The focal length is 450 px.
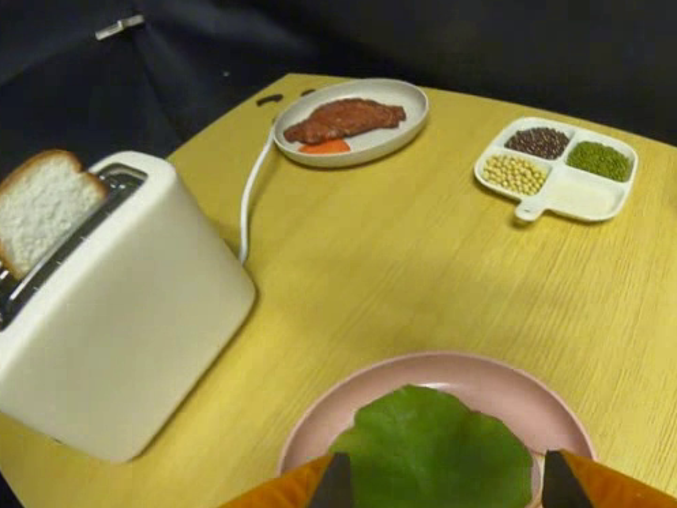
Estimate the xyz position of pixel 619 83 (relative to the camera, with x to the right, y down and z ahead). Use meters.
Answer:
(0.333, -0.260, 0.444)

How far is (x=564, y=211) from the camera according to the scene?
360mm

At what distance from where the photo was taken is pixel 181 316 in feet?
0.996

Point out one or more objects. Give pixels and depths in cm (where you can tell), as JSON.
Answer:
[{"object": "white toaster", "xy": [111, 318], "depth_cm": 25.3}, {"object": "green lettuce leaf", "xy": [435, 488]}, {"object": "pink plate", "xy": [507, 394], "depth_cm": 25.8}, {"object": "white cord", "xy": [249, 189]}]

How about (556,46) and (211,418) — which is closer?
(211,418)

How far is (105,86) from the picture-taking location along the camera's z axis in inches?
29.70

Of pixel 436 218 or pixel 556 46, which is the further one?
pixel 556 46

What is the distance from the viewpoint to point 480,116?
527mm

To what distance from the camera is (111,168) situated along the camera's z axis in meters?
0.302

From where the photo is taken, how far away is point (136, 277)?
26.2cm

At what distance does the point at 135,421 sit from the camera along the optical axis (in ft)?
0.950

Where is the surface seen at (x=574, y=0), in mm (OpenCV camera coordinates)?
(248, -358, 395)

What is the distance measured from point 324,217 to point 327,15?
0.429 meters

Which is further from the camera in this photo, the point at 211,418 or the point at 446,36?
the point at 446,36

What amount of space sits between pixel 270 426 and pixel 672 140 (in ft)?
1.962

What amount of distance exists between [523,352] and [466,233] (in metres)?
0.141

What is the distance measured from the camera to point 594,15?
39.4 cm

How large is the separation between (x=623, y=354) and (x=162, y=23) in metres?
0.980
